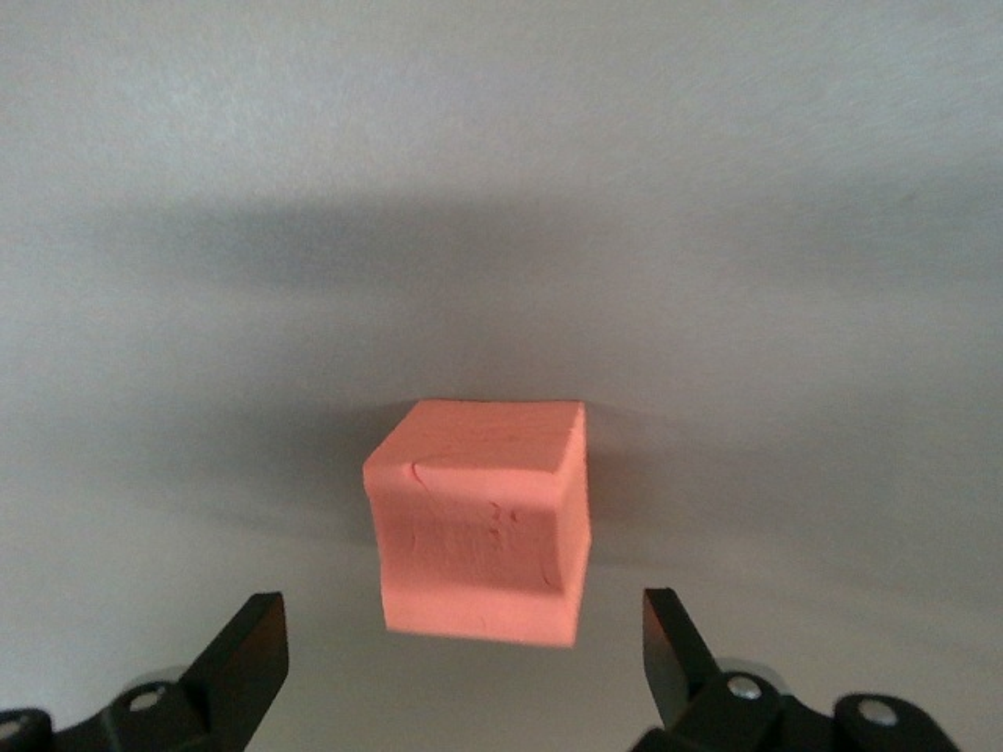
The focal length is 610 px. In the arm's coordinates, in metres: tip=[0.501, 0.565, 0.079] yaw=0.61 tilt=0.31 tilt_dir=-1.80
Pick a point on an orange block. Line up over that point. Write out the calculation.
Orange block: at (481, 522)
Spot straight below the gripper: (476, 573)
Error right in the image ≈ 0.001 m
Error up in the image ≈ 0.017 m
Image right, in the arm's axes = (cos(yaw), sin(yaw)) = (cos(0.61), sin(0.61)) = (0.820, 0.573)
Image up, in the arm's axes = (-sin(yaw), cos(yaw)) = (-0.573, 0.820)
Move = error right × image right + error up × image up = 0.001 × (0.820, 0.573) + 0.017 × (-0.573, 0.820) = (-0.009, 0.015) m
Target = tip + move = (0.501, 0.565) + (-0.009, 0.015) = (0.492, 0.580) m
Distance to move = √((-0.009)² + 0.015²) = 0.017 m
Lined up before moving (within 0.02 m)? 0.017 < 0.02, so yes
